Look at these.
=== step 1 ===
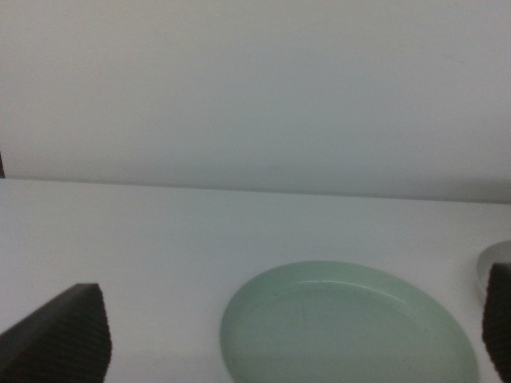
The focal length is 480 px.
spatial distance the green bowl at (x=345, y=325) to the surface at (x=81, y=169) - 39.0 centimeters
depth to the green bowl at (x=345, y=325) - 37.8 centimeters
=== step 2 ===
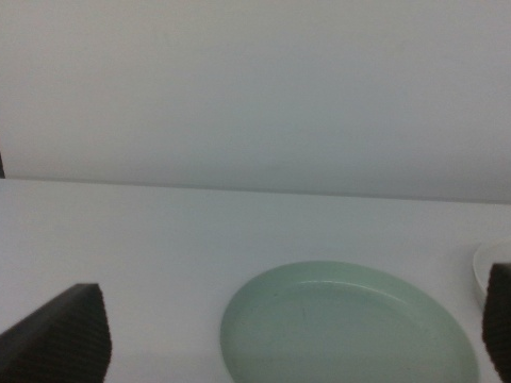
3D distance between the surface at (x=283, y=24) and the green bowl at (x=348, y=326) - 33.0 centimeters
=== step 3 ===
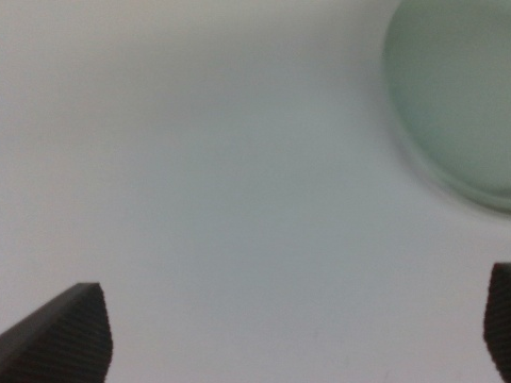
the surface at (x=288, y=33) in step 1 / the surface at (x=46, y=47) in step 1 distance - 26.4 centimeters
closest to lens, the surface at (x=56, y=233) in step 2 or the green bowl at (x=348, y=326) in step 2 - the green bowl at (x=348, y=326) in step 2
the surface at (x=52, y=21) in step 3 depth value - 43.1 centimeters
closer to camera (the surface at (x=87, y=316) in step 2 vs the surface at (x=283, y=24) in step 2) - the surface at (x=87, y=316) in step 2
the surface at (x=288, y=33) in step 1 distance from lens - 53.3 centimeters
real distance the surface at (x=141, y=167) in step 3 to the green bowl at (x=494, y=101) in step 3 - 29.2 centimeters
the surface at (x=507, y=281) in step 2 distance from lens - 10.4 centimeters
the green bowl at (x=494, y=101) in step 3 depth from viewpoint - 39.3 centimeters
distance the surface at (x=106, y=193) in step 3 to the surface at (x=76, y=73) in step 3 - 11.4 centimeters
